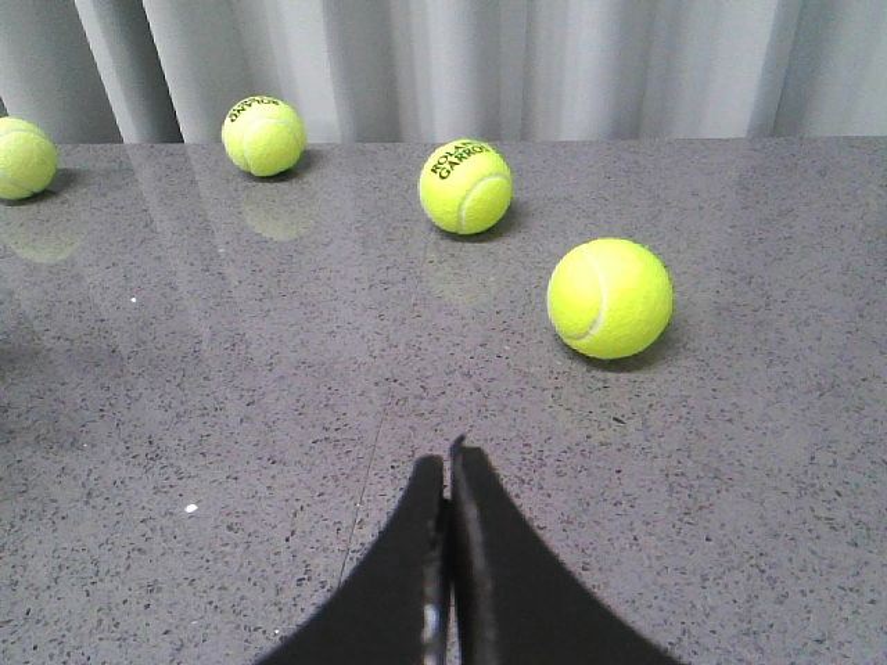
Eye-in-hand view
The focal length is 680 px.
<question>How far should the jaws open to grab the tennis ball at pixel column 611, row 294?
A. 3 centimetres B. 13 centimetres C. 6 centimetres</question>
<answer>C</answer>
